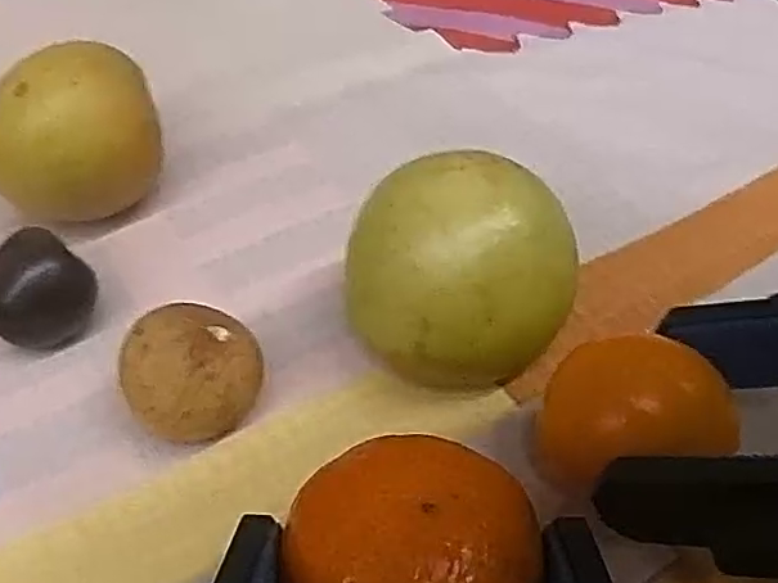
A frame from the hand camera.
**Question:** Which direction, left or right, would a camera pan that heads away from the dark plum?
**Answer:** Right.

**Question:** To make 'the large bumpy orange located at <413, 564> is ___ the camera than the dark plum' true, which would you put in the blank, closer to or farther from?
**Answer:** Closer to.

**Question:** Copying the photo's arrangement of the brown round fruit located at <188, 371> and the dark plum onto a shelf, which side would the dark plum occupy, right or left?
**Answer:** Left.

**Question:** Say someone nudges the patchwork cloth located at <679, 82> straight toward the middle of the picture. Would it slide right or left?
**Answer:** Left.

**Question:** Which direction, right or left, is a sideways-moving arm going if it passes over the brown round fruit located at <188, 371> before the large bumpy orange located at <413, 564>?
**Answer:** Right.

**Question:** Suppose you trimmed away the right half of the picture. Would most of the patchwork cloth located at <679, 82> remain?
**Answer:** No.

